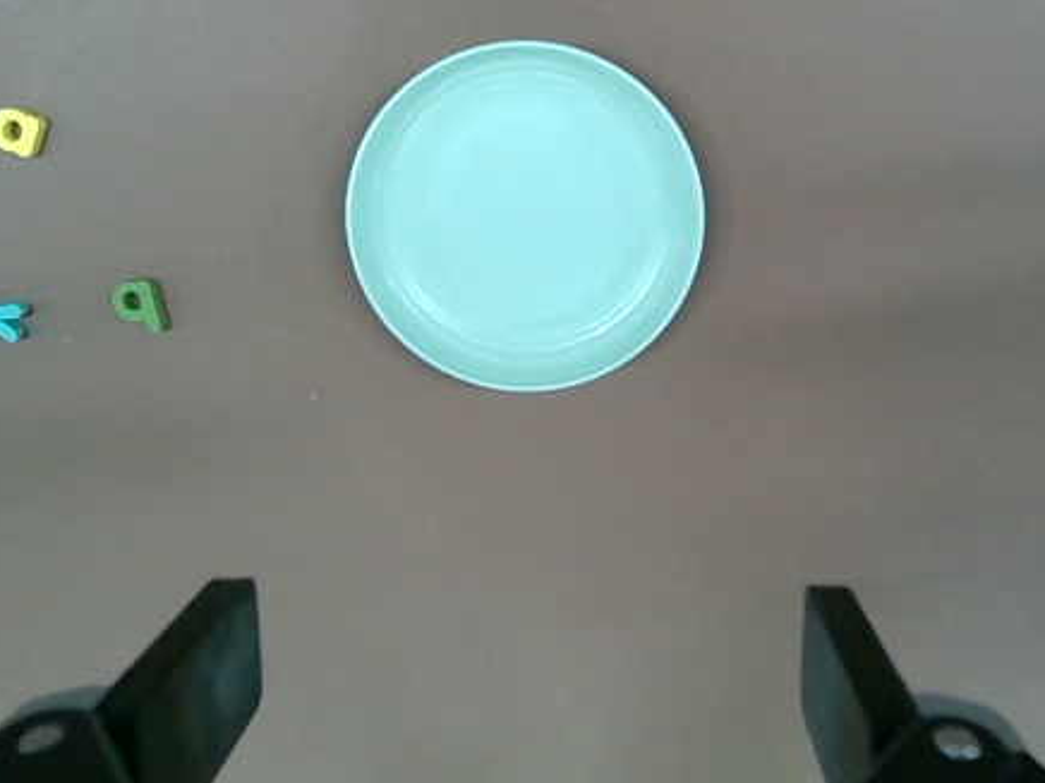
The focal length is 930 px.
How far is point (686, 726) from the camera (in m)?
0.627
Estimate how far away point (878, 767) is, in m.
0.104
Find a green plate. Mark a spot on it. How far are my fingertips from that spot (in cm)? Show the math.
Where the fingertips would meet: pixel (539, 607), depth ≈ 16.4 cm
Green plate: pixel (526, 216), depth ≈ 53.5 cm
Ahead = object depth - fingertip depth = 53.5 - 16.4 = 37.1 cm
Right of the fingertips ≈ -3.2 cm
Down from the fingertips ≈ -9.0 cm
Total distance = sqrt(ahead^2 + right^2 + down^2) = sqrt(37.1^2 + (-3.2)^2 + (-9.0)^2) = 38.3 cm
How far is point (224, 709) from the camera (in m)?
0.135
